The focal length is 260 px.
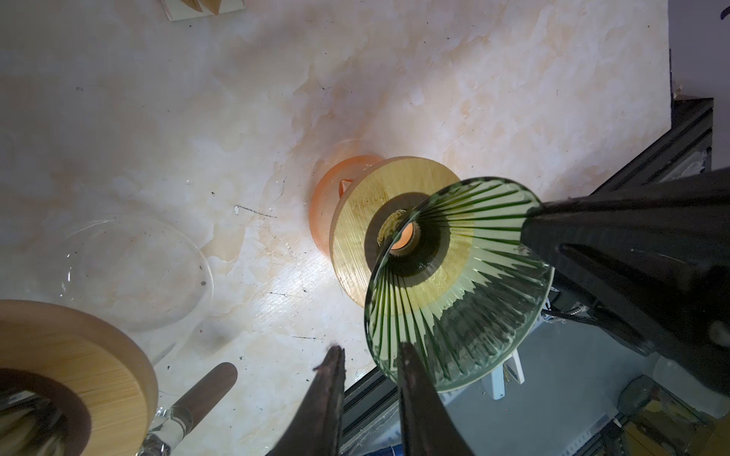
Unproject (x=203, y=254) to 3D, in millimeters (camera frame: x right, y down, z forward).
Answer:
(-144, 31, 222)

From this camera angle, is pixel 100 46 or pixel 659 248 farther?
pixel 100 46

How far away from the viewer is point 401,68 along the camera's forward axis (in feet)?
0.76

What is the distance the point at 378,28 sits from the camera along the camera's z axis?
0.22 m

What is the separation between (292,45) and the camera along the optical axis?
0.662ft

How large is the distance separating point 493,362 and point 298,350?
20.5cm

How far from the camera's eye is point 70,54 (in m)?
0.17

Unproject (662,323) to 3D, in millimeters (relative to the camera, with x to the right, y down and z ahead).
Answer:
(109, 37, 94)

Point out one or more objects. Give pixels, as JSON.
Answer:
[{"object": "clear glass carafe", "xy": [138, 268]}]

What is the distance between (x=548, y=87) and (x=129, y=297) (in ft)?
1.48

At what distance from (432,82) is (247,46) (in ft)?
0.53

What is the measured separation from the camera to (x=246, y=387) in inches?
10.54

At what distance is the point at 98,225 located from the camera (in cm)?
19.4

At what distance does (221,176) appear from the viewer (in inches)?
8.28

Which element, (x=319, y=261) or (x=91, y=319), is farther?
(x=319, y=261)

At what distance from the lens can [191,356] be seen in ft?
0.79

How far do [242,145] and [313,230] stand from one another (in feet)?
0.30

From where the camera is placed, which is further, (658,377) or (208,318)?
(658,377)
